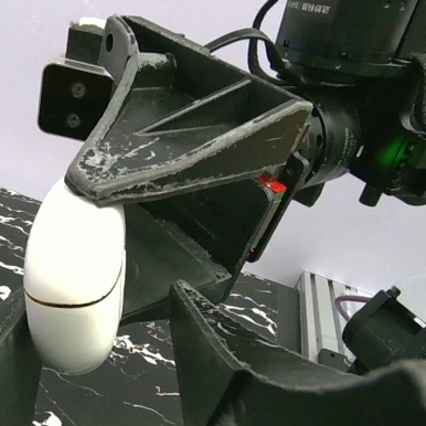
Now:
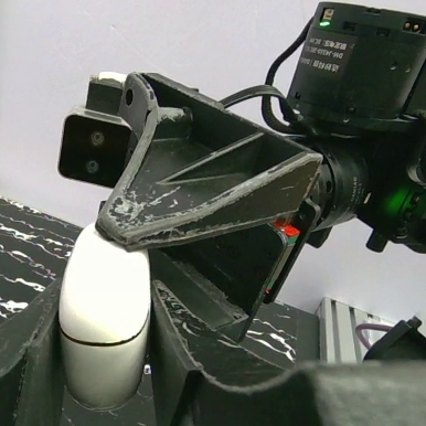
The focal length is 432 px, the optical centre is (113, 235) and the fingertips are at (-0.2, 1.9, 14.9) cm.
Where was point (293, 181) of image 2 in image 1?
[280, 132]
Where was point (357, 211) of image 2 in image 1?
[349, 165]
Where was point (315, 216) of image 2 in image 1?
[303, 172]
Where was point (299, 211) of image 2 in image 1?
[286, 165]
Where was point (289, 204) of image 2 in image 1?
[276, 157]
